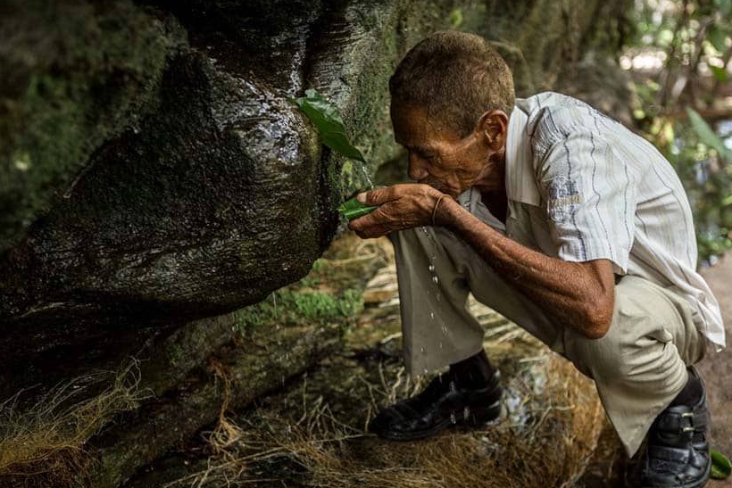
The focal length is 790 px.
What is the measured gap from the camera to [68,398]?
2435 mm

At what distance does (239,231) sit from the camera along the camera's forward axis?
2148mm

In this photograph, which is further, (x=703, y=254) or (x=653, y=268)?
(x=703, y=254)

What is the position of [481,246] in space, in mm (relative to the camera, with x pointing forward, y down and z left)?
(2292, 8, -335)

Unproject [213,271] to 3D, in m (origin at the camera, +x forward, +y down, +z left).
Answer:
(2.18, 0.08, 0.42)

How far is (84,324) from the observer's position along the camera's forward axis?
217 centimetres

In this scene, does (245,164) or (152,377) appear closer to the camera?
(245,164)

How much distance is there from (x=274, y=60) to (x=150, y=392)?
119 centimetres

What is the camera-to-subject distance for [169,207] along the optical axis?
2.09m

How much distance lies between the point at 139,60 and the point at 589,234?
1.23 metres

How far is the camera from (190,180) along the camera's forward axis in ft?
6.80

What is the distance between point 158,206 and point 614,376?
141cm

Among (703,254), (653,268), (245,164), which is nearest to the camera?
(245,164)

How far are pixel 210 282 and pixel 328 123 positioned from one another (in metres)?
0.55

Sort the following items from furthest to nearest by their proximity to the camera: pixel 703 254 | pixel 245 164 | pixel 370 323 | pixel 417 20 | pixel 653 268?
pixel 703 254 → pixel 370 323 → pixel 417 20 → pixel 653 268 → pixel 245 164

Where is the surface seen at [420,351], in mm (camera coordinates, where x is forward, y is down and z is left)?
(2876, 393, -196)

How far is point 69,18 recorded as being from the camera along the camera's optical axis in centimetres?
145

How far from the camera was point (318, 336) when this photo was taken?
3321mm

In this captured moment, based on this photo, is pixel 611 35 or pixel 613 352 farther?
pixel 611 35

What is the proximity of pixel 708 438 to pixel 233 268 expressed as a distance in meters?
1.67

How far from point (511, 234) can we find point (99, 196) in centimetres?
129

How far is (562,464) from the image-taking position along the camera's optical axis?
2966mm

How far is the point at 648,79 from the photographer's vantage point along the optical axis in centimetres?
786
